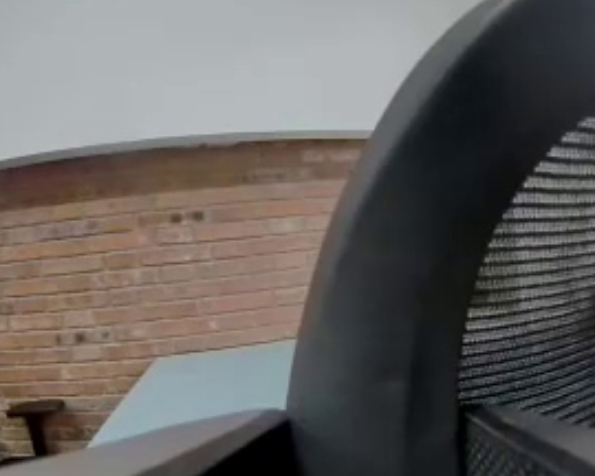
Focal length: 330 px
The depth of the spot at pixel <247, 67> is 91cm.
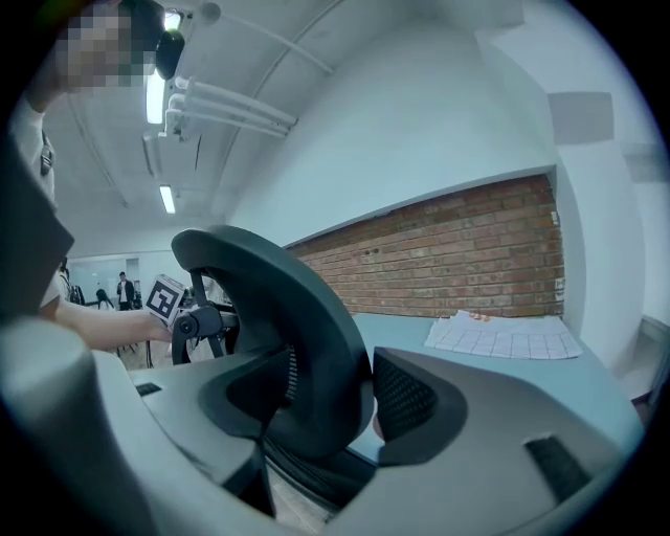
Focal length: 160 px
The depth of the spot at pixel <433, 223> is 69cm.
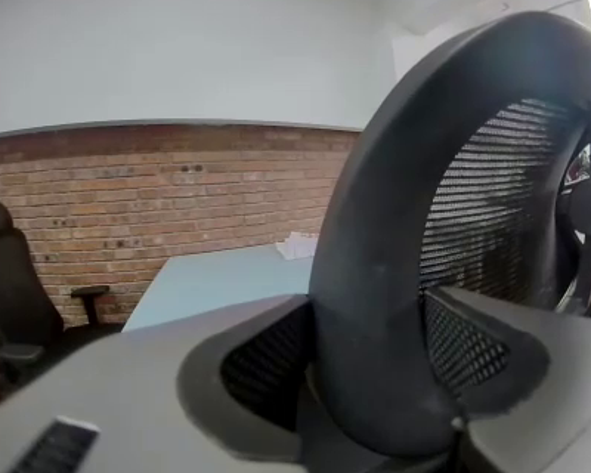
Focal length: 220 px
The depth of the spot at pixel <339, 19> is 92cm.
